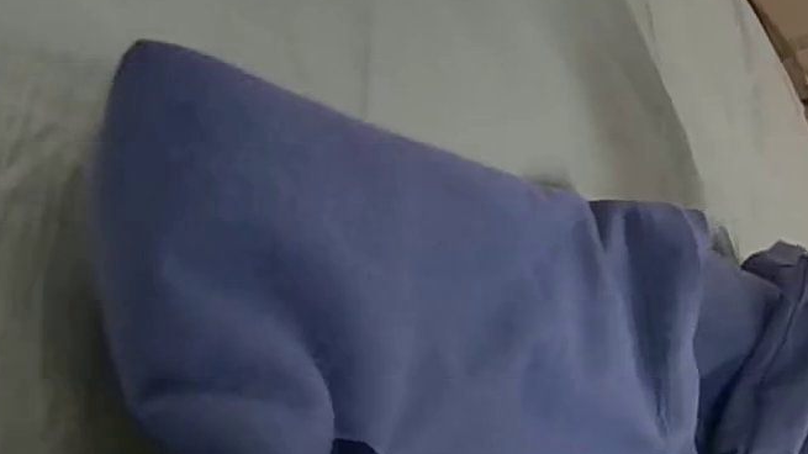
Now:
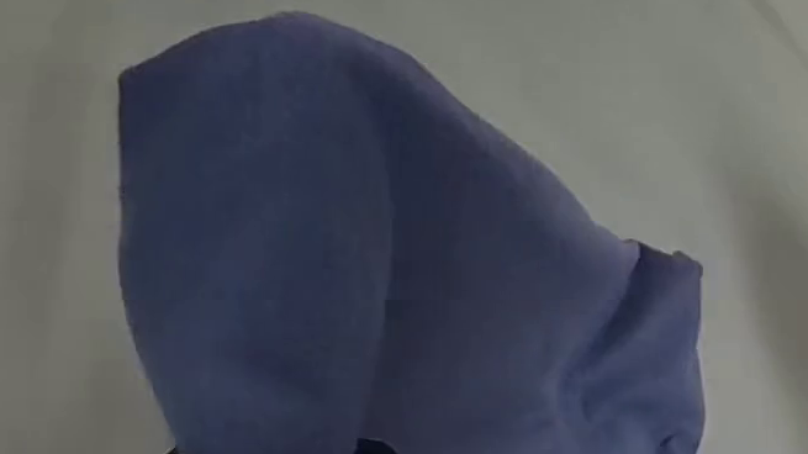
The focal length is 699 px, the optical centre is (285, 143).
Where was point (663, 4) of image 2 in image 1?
out of view
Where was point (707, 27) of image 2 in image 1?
out of view
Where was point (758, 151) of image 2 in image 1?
out of view
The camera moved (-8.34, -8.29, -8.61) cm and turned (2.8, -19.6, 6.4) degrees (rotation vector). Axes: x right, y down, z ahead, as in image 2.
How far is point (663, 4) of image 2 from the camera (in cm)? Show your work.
Same point in image 1: out of view, so can't triangulate
Depth ≈ 33.9 cm
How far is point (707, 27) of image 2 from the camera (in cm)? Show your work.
Same point in image 1: out of view, so can't triangulate
Depth ≈ 34.4 cm
